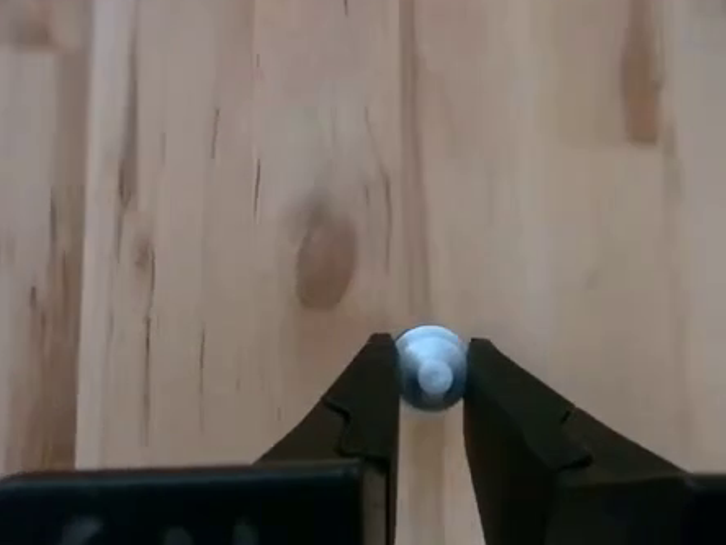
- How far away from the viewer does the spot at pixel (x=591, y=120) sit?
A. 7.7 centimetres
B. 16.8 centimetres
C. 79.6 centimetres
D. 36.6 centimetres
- B
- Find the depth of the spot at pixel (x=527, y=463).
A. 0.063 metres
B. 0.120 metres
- A
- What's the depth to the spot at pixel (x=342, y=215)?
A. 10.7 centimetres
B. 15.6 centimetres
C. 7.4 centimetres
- B
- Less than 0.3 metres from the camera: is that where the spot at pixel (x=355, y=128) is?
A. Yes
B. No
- A
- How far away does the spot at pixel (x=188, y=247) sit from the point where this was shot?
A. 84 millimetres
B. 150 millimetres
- B
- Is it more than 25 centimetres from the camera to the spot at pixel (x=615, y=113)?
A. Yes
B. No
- B
